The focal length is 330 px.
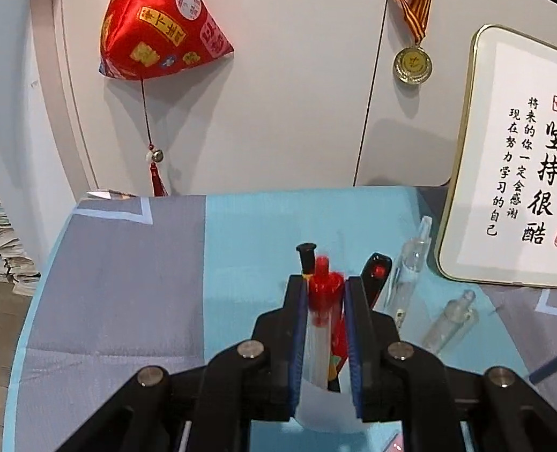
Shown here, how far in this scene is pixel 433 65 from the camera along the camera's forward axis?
0.458 m

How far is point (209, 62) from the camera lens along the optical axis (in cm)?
45.2

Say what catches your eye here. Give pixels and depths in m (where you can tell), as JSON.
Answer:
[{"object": "small clear bottle", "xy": [451, 325]}, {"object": "white pen cup", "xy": [328, 414]}, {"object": "blue-grey tablecloth", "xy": [124, 283], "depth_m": 0.271}, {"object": "framed calligraphy board", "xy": [532, 175], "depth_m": 0.230}, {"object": "red-capped pen", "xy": [322, 309], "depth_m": 0.118}]

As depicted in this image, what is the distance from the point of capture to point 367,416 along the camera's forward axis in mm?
67

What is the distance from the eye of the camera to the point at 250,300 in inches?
10.43

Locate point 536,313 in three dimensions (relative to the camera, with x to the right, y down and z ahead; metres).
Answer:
(0.243, 0.091, 0.237)

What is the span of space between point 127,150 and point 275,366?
0.567m

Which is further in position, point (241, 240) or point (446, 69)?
point (446, 69)

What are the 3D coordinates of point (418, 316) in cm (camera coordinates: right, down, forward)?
(11.5, 7.8, 25.1)

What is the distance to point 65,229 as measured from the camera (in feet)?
1.034

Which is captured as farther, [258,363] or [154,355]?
[154,355]

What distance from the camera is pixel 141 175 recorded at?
582 millimetres

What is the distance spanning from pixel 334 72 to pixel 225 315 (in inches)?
15.76

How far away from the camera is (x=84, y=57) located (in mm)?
417

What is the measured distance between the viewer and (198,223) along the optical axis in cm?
33.0

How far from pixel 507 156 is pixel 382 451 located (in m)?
0.258

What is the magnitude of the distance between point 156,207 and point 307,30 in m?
0.327
